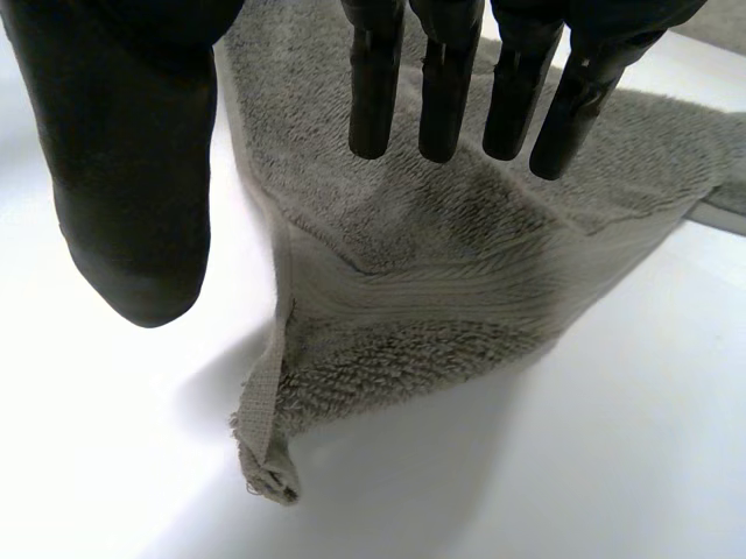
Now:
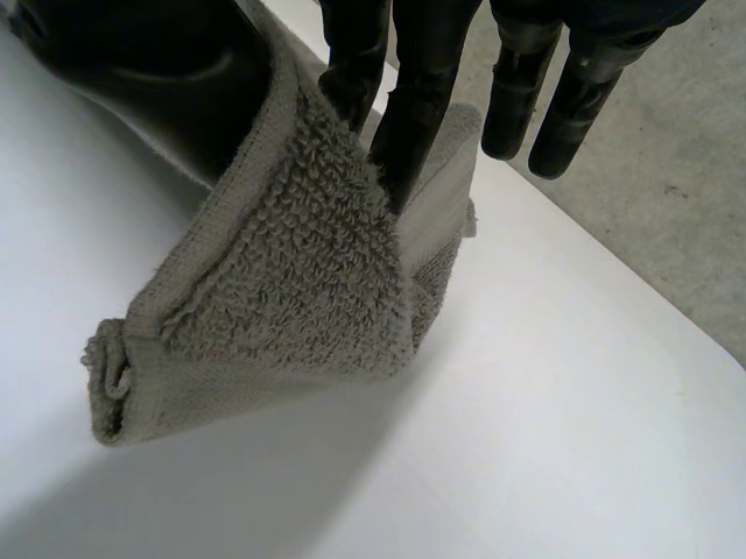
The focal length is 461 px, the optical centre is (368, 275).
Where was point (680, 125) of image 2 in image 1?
out of view
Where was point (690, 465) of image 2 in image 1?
out of view
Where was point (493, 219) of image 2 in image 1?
out of view
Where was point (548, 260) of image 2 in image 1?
out of view
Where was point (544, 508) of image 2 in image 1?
out of view
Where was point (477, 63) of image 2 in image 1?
out of view
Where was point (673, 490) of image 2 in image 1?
out of view
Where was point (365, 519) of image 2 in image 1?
out of view
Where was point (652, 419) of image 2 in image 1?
out of view
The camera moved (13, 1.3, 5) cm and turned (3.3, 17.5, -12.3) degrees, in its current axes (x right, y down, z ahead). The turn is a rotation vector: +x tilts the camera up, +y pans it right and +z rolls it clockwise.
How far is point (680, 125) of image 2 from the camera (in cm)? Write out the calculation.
Same point in image 1: out of view, so can't triangulate
Depth by eye ~ 55.4 cm
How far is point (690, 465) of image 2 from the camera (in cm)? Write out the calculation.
Same point in image 1: out of view, so can't triangulate
Depth by eye ~ 32.7 cm
